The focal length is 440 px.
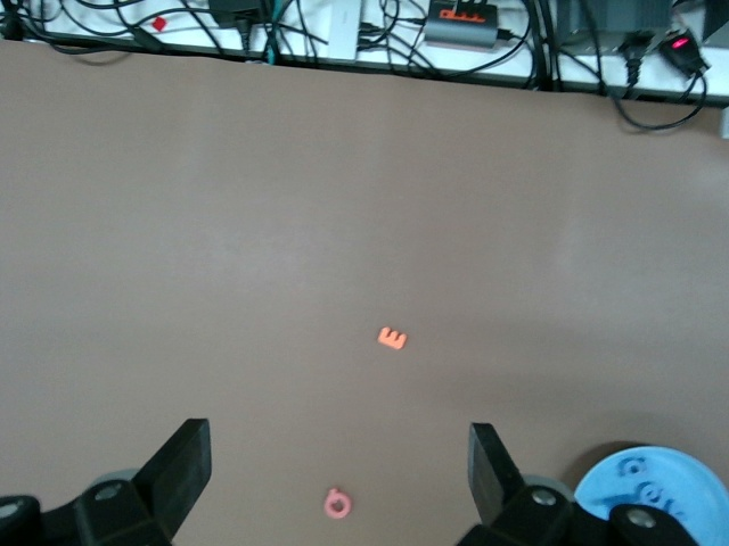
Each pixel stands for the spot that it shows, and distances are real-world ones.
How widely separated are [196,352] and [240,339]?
6.4 cm

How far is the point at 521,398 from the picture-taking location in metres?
0.57

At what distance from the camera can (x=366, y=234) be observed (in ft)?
1.93

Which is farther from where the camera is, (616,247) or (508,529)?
(616,247)

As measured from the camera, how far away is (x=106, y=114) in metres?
0.61

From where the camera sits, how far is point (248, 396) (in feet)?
1.94

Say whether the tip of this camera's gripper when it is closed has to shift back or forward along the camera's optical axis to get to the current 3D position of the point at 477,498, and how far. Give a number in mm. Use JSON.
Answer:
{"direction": "back", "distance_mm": 28}

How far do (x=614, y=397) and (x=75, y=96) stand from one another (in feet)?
2.75

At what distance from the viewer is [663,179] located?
0.57 m

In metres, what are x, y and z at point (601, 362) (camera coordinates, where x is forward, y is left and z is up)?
(0.565, -0.301, -0.109)

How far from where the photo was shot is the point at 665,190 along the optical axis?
1.860 feet

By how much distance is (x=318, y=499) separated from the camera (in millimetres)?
582

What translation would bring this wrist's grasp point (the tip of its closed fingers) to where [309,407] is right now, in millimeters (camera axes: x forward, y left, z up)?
(422, 68, -111)

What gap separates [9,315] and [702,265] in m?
0.94

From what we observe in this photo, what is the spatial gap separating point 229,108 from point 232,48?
0.284 feet

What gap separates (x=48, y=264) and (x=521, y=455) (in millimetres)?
693

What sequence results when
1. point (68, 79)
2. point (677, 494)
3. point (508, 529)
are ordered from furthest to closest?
1. point (68, 79)
2. point (677, 494)
3. point (508, 529)

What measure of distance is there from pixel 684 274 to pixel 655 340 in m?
0.09

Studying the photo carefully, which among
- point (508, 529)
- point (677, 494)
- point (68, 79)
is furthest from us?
point (68, 79)

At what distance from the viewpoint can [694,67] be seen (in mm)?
558

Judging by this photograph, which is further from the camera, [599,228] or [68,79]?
[68,79]

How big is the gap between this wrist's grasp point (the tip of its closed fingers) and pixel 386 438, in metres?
0.44

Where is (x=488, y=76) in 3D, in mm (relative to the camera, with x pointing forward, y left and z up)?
(597, -163, 274)

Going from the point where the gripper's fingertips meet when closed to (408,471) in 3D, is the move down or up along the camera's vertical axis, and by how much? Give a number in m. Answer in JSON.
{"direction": "down", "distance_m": 0.192}

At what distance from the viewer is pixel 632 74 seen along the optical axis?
22.27 inches

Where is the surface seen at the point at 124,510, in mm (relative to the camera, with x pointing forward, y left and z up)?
(100, 55, -53)
